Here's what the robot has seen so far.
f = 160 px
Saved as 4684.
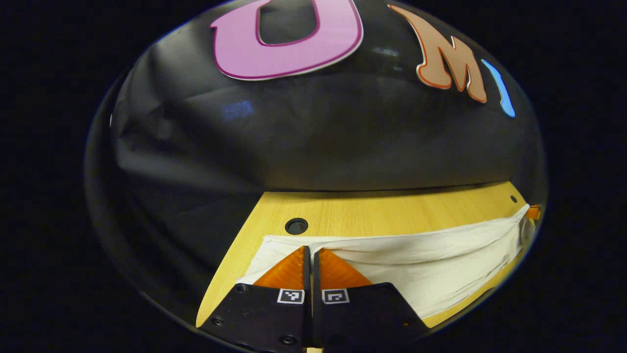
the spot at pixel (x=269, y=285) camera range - 3.0 inches
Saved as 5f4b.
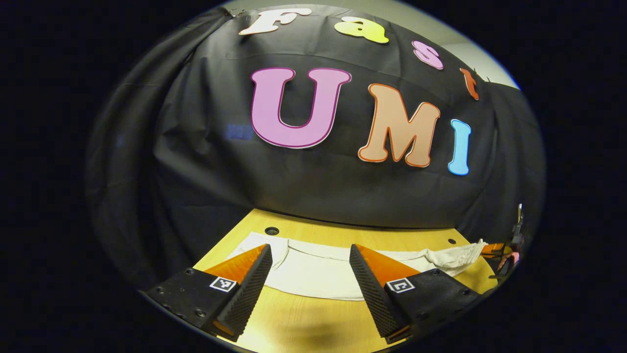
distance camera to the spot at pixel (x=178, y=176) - 19.3 inches
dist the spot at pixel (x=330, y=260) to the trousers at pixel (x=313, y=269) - 2.6 inches
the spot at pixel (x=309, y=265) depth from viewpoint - 16.1 inches
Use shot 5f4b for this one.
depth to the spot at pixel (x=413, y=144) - 18.0 inches
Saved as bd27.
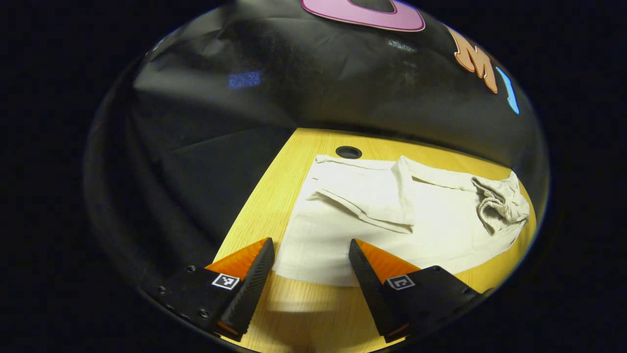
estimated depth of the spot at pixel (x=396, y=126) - 13.9 inches
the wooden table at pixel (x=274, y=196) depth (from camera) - 8.7 inches
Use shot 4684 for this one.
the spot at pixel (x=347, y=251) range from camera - 6.6 inches
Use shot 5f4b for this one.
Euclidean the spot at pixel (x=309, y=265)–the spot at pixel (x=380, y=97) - 24.8 inches
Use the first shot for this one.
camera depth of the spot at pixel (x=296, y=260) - 4.4 inches
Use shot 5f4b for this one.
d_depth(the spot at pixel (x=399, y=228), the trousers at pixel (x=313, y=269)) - 8.8 inches
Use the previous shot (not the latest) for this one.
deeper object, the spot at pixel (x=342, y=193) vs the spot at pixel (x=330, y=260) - the spot at pixel (x=342, y=193)
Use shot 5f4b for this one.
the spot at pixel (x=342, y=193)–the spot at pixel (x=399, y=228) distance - 14.3 inches
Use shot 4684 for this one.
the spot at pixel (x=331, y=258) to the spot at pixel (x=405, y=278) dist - 4.9 inches
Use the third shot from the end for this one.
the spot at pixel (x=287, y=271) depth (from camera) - 3.7 inches
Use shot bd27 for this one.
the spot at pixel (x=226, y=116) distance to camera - 12.9 inches
